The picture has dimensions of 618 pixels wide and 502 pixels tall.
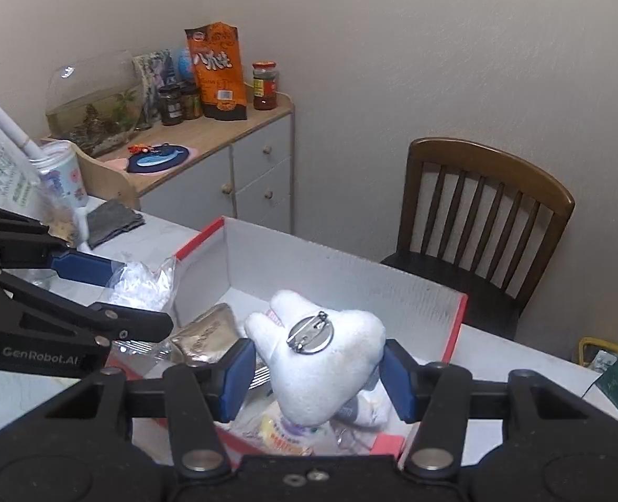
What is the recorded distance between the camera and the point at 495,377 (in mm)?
385

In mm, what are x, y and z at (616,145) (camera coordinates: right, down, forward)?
(754, -264, 715)

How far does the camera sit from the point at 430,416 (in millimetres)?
70

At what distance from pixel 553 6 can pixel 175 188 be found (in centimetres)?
93.5

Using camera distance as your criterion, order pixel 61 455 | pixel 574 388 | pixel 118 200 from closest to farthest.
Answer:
1. pixel 61 455
2. pixel 574 388
3. pixel 118 200

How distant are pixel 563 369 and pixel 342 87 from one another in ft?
2.87

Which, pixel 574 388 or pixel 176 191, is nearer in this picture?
pixel 574 388

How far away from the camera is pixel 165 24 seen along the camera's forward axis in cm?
92.7

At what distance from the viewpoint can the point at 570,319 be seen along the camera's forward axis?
1.01 metres

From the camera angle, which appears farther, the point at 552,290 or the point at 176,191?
the point at 552,290

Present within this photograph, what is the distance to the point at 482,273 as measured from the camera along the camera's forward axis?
1.05m

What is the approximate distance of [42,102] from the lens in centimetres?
67.3

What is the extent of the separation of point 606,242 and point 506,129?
1.413 feet

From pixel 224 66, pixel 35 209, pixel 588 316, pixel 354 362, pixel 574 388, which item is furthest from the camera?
pixel 588 316

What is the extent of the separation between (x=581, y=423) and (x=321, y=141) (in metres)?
1.12

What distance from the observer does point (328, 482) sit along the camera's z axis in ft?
0.17

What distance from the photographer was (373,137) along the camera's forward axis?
1.04m

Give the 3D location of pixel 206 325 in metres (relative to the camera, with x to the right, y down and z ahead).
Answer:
(-0.096, 0.069, 0.352)

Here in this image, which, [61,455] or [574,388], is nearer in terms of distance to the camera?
[61,455]

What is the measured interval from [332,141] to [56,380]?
37.18 inches

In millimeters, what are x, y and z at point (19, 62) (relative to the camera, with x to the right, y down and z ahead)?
(-620, -402, 585)

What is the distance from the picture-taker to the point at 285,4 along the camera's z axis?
0.92 meters

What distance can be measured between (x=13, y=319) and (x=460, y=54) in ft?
3.20
